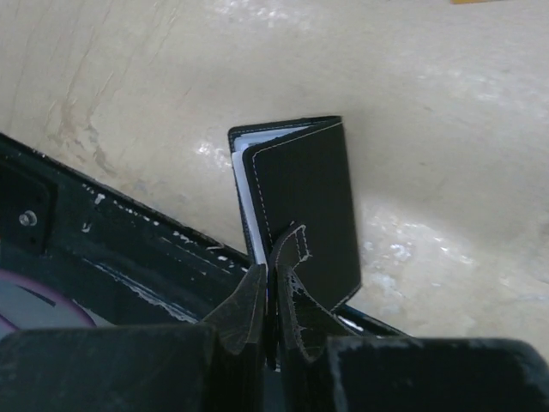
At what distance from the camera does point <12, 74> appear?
28.9 centimetres

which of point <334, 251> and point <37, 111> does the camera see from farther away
point <37, 111>

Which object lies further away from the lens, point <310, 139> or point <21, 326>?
point <21, 326>

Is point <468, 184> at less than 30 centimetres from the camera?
yes

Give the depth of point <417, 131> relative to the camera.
21.5 centimetres

